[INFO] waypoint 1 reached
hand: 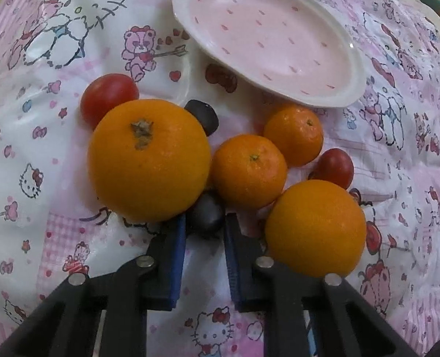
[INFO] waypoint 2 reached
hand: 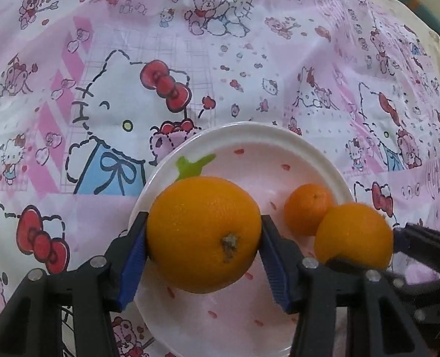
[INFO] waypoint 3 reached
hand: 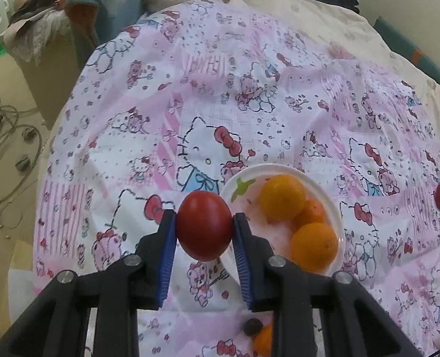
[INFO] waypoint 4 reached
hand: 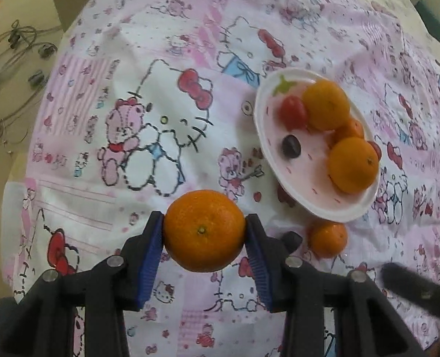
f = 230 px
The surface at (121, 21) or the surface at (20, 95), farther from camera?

In terms of distance to the camera, between the surface at (121, 21) and the surface at (20, 95) the larger belongs to the surface at (20, 95).

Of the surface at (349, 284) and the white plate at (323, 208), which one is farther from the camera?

Of the white plate at (323, 208) and the surface at (349, 284), the one sitting further away is the white plate at (323, 208).

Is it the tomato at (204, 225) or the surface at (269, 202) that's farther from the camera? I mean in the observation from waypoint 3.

Checking the tomato at (204, 225) against the surface at (269, 202), the farther from the camera turns out to be the surface at (269, 202).

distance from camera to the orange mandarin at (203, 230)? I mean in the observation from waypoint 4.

Looking through the camera, the orange mandarin at (203, 230) is about 4.1 inches away.

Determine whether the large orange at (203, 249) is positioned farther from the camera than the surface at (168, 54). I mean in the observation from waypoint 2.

no

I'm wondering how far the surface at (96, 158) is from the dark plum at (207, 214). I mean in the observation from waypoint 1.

Straight-line distance, the dark plum at (207, 214) to the surface at (96, 158): 2.4 inches.

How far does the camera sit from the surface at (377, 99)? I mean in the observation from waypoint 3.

The camera is separated from the surface at (377, 99) by 20.4 inches.

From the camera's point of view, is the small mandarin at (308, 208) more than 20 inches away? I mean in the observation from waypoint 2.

no

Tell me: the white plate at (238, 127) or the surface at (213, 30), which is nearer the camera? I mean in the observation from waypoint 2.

In the comparison between the white plate at (238, 127) and the surface at (213, 30), the closer to the camera is the white plate at (238, 127).

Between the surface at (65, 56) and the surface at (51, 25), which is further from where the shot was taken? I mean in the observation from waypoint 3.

Of the two, the surface at (51, 25) and the surface at (65, 56), the farther is the surface at (65, 56).

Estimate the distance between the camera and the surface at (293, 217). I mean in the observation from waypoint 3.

The surface at (293, 217) has a depth from the camera of 11.4 inches.

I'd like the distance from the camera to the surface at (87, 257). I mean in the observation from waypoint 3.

Looking through the camera, the surface at (87, 257) is about 8.4 inches away.

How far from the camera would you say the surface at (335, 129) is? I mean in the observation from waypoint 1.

From the lens, the surface at (335, 129) is about 6.7 inches away.

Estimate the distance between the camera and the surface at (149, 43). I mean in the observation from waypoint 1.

From the look of it, the surface at (149, 43) is 5.6 inches from the camera.

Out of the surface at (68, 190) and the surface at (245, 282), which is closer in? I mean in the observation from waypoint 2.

Out of the surface at (68, 190) and the surface at (245, 282), closest to the camera is the surface at (68, 190).

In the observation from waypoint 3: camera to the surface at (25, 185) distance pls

Measured from the camera, the surface at (25, 185) is 27.1 inches away.

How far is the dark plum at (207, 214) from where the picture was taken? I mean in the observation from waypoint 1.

The estimated depth of the dark plum at (207, 214) from the camera is 4.5 inches.

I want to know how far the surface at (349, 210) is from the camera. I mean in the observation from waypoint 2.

The estimated depth of the surface at (349, 210) from the camera is 5.6 inches.

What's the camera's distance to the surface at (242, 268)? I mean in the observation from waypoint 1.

The camera depth at the surface at (242, 268) is 3.2 inches.

